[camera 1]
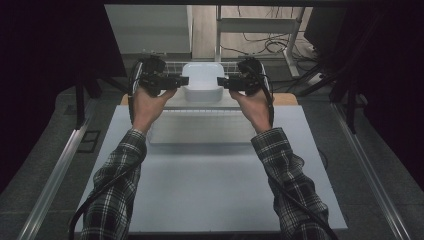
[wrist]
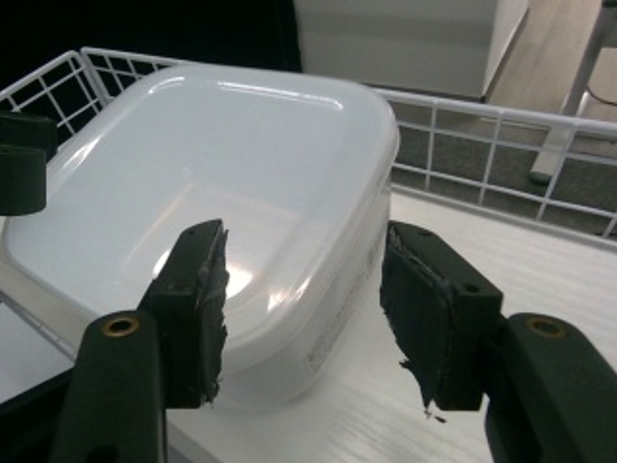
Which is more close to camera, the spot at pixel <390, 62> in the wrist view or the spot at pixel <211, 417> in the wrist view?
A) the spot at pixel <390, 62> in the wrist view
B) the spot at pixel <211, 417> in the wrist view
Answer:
B
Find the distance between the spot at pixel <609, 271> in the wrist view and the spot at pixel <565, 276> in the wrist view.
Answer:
1.7 centimeters
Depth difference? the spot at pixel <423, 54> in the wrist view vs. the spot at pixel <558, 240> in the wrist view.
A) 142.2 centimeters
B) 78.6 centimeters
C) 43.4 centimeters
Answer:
A
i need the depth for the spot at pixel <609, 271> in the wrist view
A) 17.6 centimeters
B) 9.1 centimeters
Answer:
A
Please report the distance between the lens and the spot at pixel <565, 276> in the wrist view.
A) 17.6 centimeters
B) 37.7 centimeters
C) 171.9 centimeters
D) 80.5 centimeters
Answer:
A
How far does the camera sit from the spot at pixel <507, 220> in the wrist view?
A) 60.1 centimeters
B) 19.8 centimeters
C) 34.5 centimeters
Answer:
B
